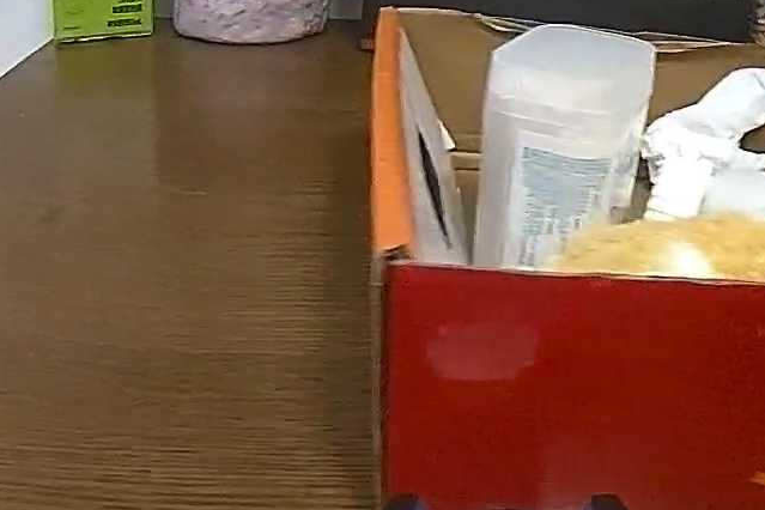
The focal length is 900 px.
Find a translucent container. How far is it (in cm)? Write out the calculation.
Pixel: (564, 144)
Edge pixels: (481, 141), (637, 157)
Size in pixels = sqrt((637 - 481)^2 + (157 - 141)^2) = 157 px
True size ≈ 4.8 cm
Depth = focal length * true size / size in pixels = 900 * 4.8 / 157 = 27.5 cm
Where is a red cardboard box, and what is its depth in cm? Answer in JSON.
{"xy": [756, 407], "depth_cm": 18.9}
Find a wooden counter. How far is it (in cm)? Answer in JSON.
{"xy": [37, 335], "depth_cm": 25.4}
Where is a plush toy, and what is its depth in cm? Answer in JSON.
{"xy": [732, 252], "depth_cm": 22.3}
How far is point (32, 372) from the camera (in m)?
0.24
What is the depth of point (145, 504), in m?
0.20
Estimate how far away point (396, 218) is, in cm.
17.7
